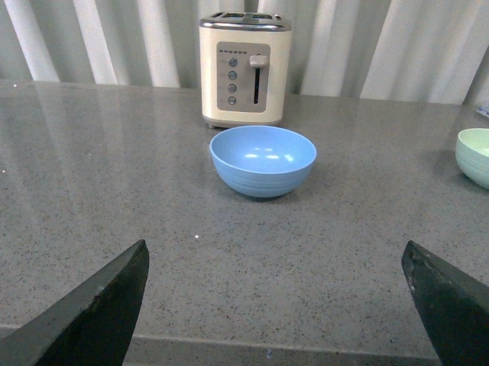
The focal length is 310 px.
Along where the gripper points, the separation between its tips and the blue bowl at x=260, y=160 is 33.0 centimeters.
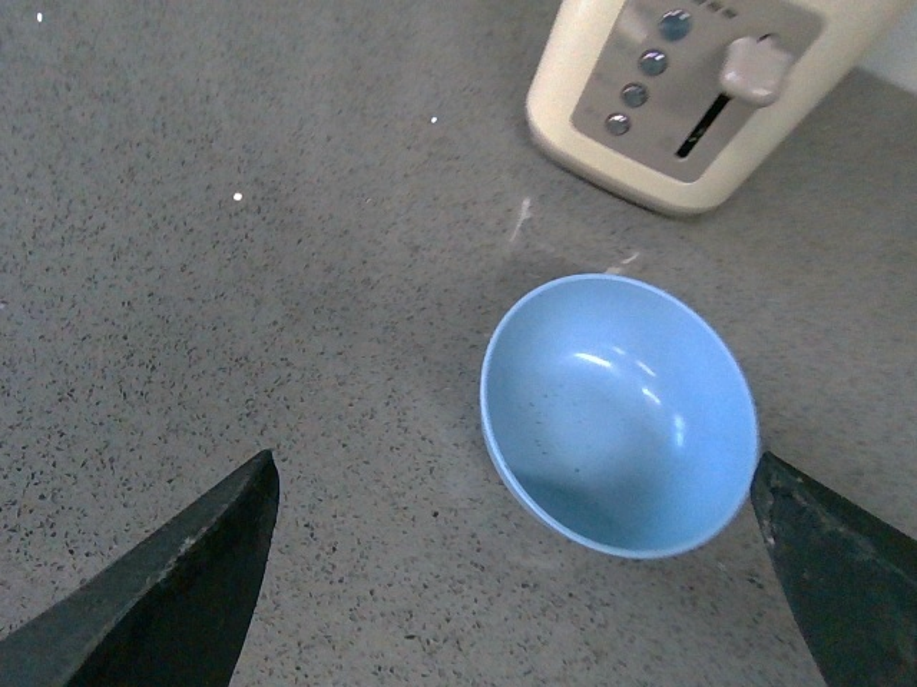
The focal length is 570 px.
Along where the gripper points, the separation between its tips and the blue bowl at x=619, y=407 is 17.1 centimeters.
